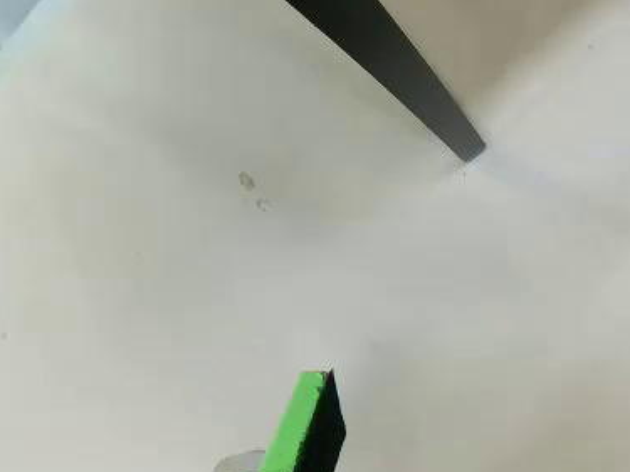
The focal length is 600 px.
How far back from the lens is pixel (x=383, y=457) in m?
0.229
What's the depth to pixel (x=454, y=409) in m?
0.225
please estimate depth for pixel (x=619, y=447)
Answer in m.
0.208
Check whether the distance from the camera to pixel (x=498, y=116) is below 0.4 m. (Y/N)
Y.
